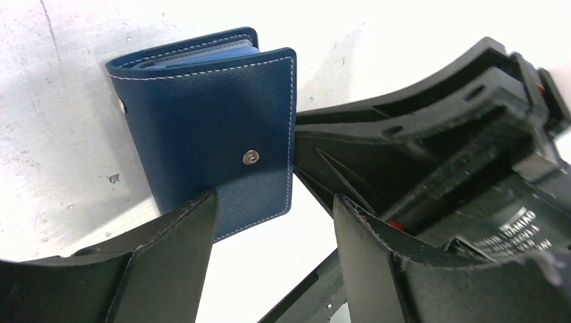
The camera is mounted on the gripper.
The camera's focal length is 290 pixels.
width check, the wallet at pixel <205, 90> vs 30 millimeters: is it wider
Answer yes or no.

Yes

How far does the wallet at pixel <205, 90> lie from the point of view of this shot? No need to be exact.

About 12 centimeters

